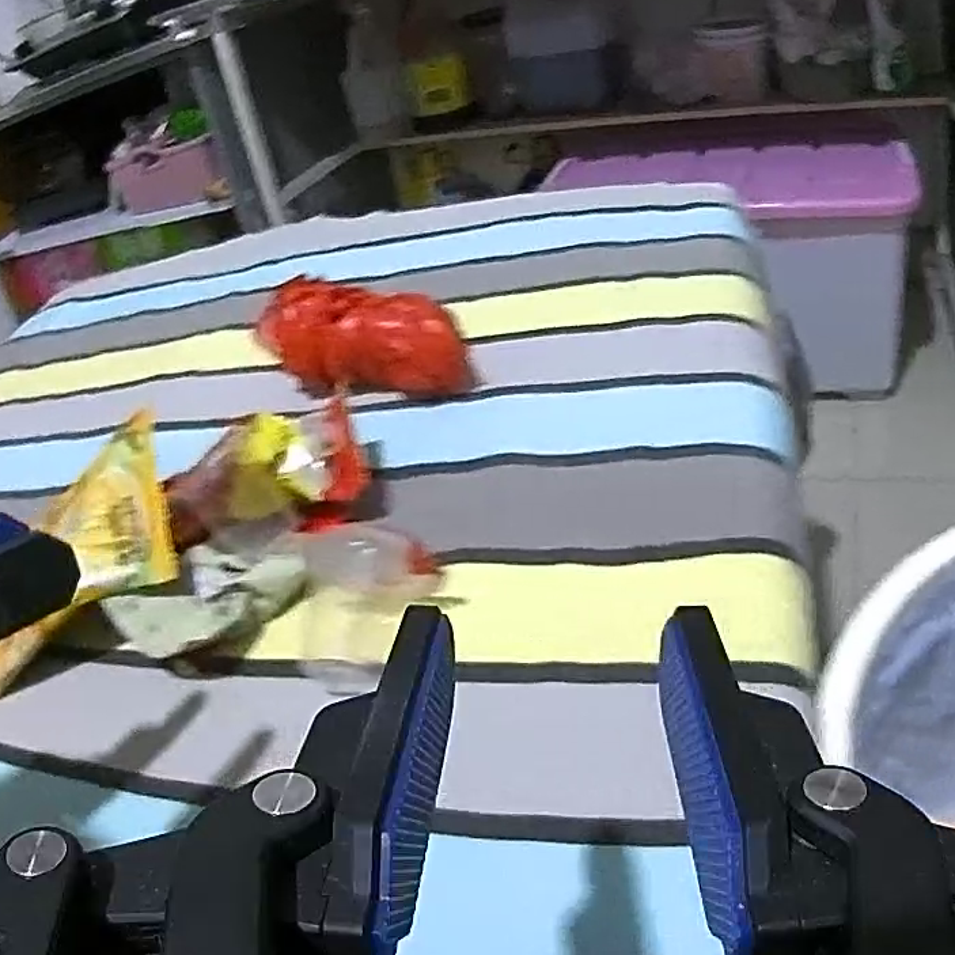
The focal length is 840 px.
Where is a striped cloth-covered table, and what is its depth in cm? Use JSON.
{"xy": [639, 451], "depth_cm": 32.1}
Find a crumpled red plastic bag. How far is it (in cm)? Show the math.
Pixel: (367, 336)
Opposite edges: (359, 393), (374, 291)
Apparent size = √((374 − 359)² + (393 − 291)²) = 103 px
True size ≈ 5.0 cm
Distance from the camera = focal length × true size ÷ apparent size = 840 × 5.0 ÷ 103 = 40.8 cm
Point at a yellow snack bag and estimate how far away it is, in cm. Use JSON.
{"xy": [109, 533], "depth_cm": 27.9}
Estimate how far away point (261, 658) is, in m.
0.265
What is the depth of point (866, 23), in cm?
107.1
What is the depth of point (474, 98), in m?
1.349
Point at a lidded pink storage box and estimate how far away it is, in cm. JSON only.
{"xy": [815, 220], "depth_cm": 101.0}
